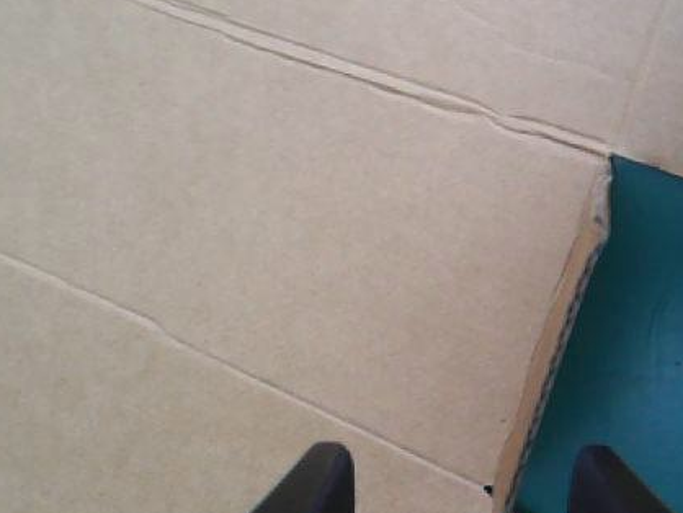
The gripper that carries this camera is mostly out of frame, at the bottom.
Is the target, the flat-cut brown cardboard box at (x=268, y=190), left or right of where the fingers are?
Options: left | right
left
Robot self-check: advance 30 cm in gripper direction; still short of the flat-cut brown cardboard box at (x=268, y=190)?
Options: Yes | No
No
